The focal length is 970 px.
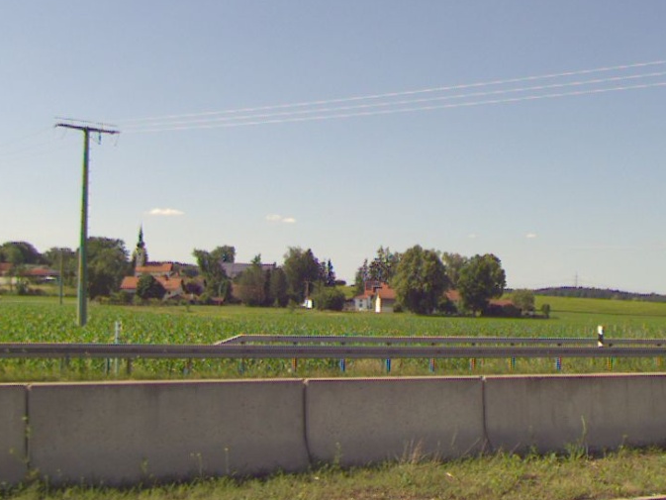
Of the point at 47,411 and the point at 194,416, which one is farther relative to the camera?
the point at 194,416

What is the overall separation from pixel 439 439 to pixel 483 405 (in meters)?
0.71

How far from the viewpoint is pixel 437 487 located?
25.4ft

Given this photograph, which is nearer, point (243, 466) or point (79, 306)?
point (243, 466)

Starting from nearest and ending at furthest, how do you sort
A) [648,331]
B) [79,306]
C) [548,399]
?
[548,399] < [648,331] < [79,306]

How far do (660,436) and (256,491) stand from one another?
16.5ft

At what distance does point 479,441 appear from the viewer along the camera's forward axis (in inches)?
359

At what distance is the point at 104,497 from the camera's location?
6.90 meters

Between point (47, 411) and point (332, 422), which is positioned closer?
point (47, 411)

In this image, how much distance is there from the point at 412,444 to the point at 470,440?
0.67 m

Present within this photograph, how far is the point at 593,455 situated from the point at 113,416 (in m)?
4.53

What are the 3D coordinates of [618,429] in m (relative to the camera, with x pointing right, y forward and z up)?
(3.01, 10.05, -1.81)

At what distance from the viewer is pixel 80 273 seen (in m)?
59.9

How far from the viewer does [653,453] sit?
9511 millimetres

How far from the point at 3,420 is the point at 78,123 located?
55487 millimetres

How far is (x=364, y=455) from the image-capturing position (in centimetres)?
846

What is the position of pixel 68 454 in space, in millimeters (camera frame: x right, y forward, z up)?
(-1998, 7390, -1495)

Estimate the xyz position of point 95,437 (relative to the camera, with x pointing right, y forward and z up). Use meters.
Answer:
(-1.83, 7.53, -1.39)

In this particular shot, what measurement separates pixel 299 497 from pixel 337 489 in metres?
0.66

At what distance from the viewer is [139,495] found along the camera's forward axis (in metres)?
7.05

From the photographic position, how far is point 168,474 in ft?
24.8

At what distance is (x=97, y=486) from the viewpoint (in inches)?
283

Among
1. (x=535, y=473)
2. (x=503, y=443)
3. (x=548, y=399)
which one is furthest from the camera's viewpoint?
(x=548, y=399)
